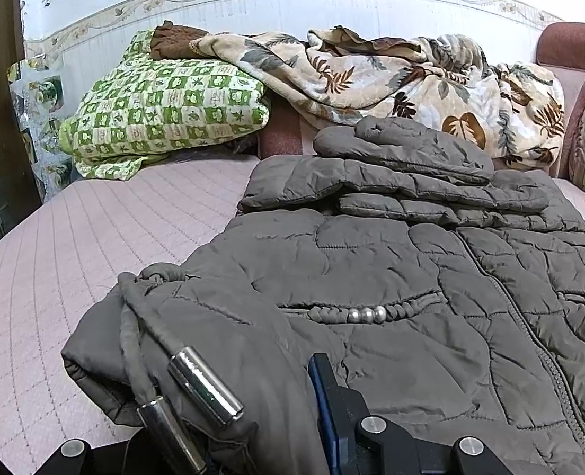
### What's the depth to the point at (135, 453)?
about 5.9 cm

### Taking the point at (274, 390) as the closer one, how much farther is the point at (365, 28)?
about 78.0 cm

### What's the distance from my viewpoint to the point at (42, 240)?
about 43.4 cm

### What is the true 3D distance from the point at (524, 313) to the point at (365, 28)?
about 97.2 cm

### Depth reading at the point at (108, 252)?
about 37.2 cm

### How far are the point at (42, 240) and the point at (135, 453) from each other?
about 53.8 cm

